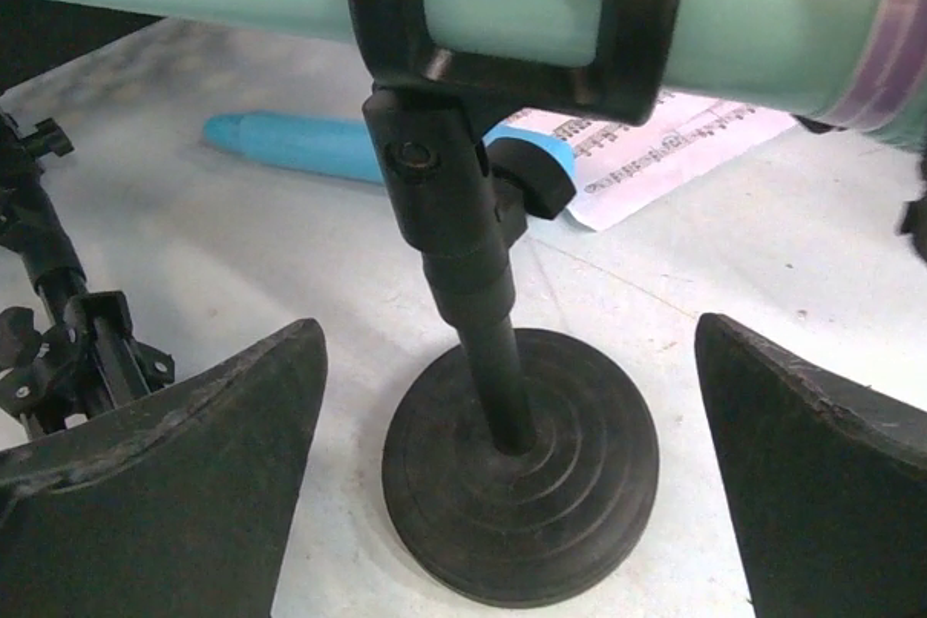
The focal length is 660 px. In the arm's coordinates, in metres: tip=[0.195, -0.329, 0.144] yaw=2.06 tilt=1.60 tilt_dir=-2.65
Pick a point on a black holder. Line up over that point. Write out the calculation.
Black holder: at (521, 448)
Going straight down, the gripper lands at: (506, 330)
Gap right in the image ≈ -0.009 m (measured parallel to the ground, though from here the point appears right of the landing spot)
Gap up in the image ≈ 0.024 m (measured parallel to the ground, though from here the point appears below the landing spot)
Image right, in the arm's axes = (cos(yaw), sin(yaw)) = (cos(2.06), sin(2.06)) = (-0.470, 0.883)
Image up, in the arm's axes = (-sin(yaw), cos(yaw)) = (-0.883, -0.470)
Move = gap right × image right + gap up × image up = -0.009 × (-0.470, 0.883) + 0.024 × (-0.883, -0.470) = (-0.017, -0.019) m
Goal = tip + move = (0.195, -0.329) + (-0.017, -0.019) = (0.178, -0.348) m
Length of the move = √((-0.017)² + (-0.019)²) = 0.025 m
Lined up to begin with (within 0.02 m)? 0.025 ≥ 0.02, so no
